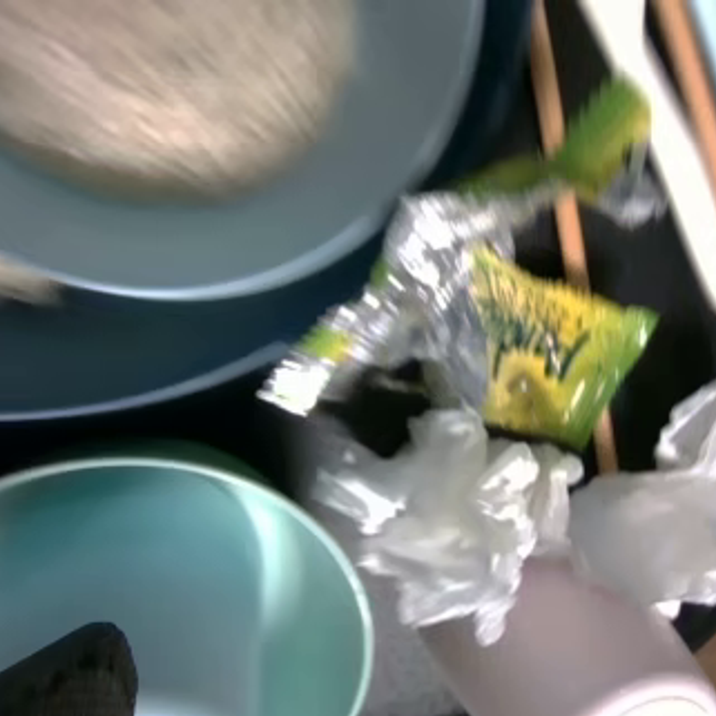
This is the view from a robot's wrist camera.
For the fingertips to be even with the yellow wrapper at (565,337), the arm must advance 5 inches.
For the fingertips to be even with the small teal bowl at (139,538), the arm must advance 3 inches.
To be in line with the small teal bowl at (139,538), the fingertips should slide 3 inches left.
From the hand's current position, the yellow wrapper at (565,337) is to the right.
